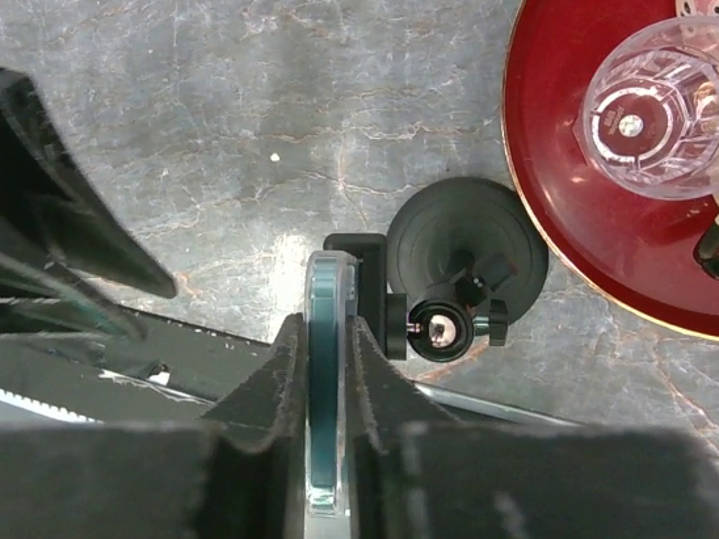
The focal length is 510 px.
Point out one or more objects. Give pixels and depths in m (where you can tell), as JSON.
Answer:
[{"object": "phone", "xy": [328, 383], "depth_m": 0.120}, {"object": "clear glass", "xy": [652, 108]}]

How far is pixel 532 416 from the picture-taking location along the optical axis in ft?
1.250

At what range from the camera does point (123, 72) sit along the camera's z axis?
1.331ft

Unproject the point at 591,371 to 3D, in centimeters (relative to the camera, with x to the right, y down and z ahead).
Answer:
(16.1, 7.1, 36.6)

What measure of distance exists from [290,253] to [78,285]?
0.197m

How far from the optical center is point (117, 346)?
1.491 ft

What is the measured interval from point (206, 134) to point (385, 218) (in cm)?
15.8

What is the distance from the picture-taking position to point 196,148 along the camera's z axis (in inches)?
15.89

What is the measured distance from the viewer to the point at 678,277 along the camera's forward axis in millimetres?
337

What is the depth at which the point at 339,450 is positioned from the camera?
12.0cm

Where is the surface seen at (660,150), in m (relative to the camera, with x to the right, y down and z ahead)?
(0.180, -0.072, 0.311)

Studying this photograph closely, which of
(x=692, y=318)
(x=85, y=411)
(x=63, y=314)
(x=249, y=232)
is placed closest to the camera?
(x=63, y=314)

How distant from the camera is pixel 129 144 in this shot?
1.367 ft

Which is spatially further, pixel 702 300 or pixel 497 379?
pixel 497 379

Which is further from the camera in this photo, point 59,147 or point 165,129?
point 165,129

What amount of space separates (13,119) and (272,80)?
203 millimetres

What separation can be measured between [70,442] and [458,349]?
189 millimetres

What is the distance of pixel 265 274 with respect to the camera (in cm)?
41.0
